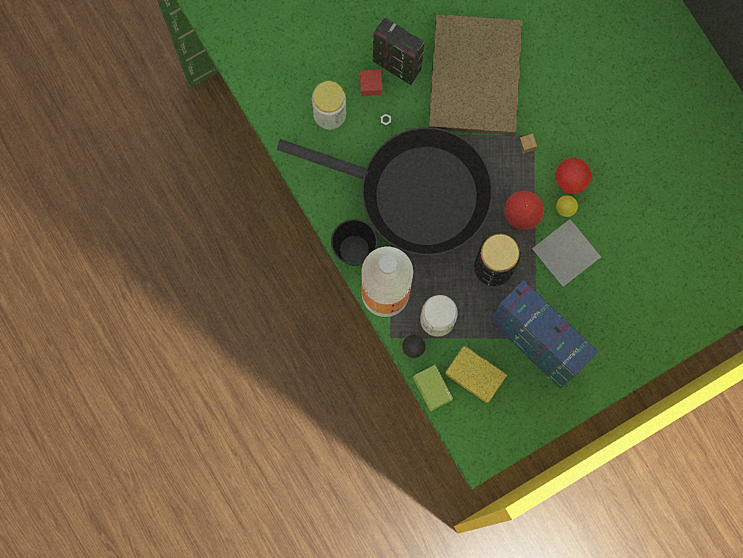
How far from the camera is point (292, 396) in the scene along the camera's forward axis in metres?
4.00

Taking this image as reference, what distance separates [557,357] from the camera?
2.85 metres

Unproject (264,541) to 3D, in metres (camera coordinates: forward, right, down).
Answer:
(3.944, -0.252, 0.617)

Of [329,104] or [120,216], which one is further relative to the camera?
[120,216]

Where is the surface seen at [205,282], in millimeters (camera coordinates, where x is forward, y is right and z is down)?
(4044, -400, 8)

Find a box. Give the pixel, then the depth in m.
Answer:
[475, 74], 3.133 m

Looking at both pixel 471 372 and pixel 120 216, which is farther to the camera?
pixel 120 216

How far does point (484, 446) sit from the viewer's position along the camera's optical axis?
3044mm

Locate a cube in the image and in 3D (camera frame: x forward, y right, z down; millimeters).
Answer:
(527, 143), at (3110, 290, -251)

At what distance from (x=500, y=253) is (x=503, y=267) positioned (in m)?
0.03

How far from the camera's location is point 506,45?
3.14 metres

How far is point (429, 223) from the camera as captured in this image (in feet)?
10.19

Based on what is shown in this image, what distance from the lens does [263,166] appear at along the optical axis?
4092 millimetres

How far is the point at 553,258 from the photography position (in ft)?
10.16

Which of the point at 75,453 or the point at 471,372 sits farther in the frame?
the point at 75,453

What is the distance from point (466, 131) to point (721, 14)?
510 millimetres

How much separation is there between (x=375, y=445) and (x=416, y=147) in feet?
3.51

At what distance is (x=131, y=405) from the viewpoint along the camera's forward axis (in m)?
4.00

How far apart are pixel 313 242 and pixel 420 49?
3.722 ft
